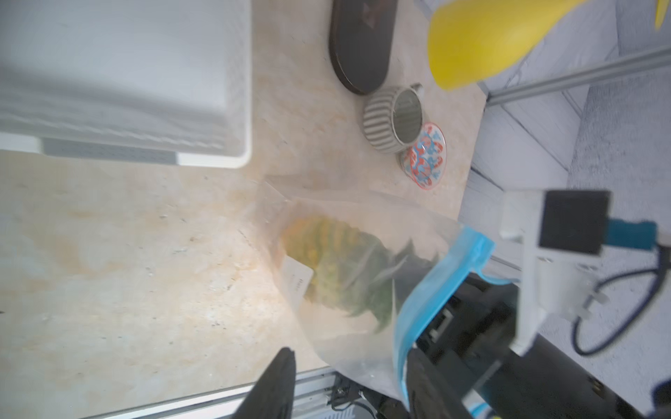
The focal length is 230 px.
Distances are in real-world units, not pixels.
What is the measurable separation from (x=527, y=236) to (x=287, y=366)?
5.54 inches

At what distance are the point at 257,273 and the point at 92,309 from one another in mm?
176

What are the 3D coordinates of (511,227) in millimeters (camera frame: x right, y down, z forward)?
(99, 3, 139)

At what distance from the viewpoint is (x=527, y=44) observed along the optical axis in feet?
0.702

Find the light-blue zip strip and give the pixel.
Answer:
(446, 275)

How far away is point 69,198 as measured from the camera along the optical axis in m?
0.230

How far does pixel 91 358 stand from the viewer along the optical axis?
257 millimetres

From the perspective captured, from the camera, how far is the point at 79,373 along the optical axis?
0.828 ft

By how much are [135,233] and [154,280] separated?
58 mm

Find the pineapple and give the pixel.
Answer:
(326,261)

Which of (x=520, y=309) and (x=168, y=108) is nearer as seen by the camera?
(x=520, y=309)

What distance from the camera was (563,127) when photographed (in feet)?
1.940

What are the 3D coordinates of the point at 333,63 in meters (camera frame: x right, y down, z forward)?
(-0.015, -0.235, 0.371)

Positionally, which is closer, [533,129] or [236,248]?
[236,248]

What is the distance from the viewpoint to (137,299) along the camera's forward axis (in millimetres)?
274

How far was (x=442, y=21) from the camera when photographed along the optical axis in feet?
0.729

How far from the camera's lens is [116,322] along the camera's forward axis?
0.870 feet

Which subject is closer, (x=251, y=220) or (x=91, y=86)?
(x=91, y=86)

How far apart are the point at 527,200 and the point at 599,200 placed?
28 mm
